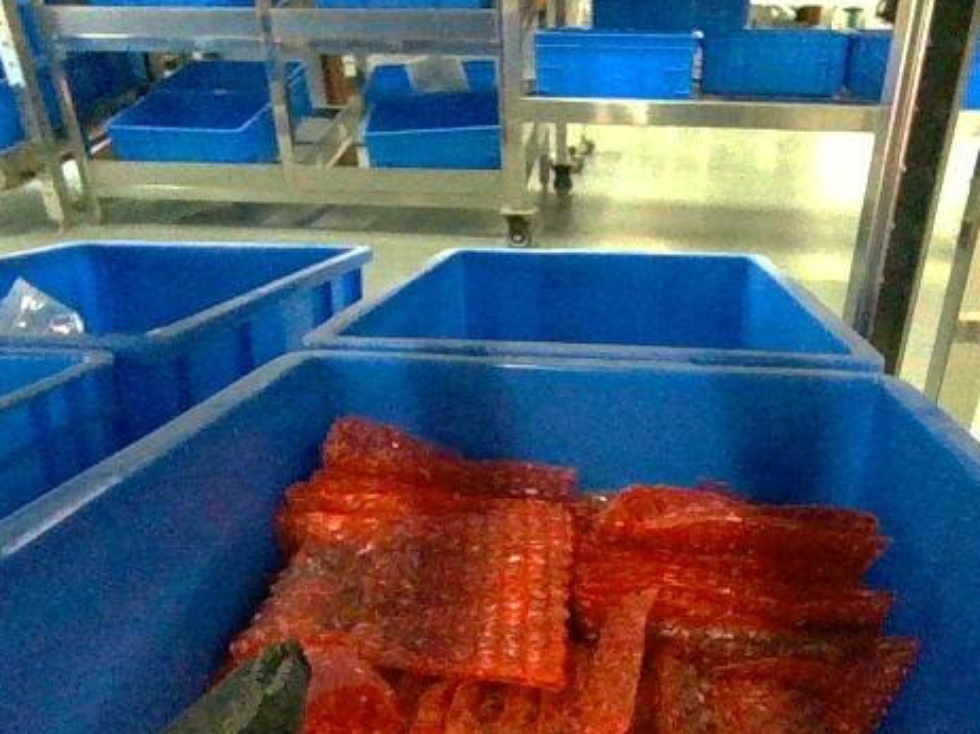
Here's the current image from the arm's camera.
**240mm forward along the gripper axis — would that still leave it short of the large blue bin seen at 56,637? Return a boolean.**
false

**what sideways move puts the gripper in line with the large blue bin seen at 56,637? (Unit: millimetres) Use a full sentence.**
Measured sideways from the fingers, the position of the large blue bin seen at 56,637 is 175mm to the left.

